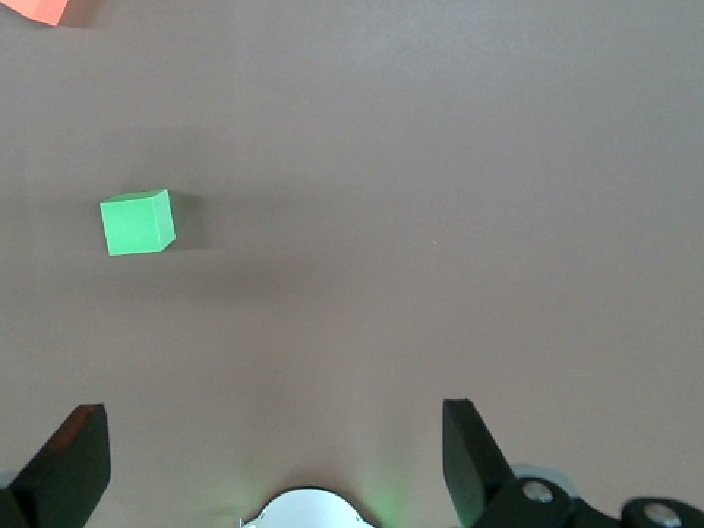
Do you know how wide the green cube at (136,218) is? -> around 7.5 centimetres
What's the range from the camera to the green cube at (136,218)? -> around 61.9 centimetres
